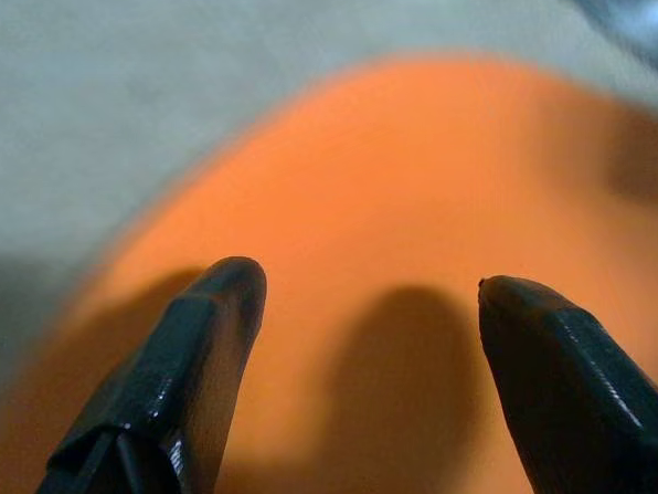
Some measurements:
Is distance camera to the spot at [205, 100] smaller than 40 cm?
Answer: yes
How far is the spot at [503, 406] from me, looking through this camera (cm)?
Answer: 8.5 cm
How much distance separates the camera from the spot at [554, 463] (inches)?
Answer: 2.7 in
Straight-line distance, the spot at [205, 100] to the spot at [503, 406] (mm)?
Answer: 145 mm
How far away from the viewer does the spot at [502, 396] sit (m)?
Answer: 0.086 m
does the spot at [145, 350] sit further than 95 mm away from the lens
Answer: no
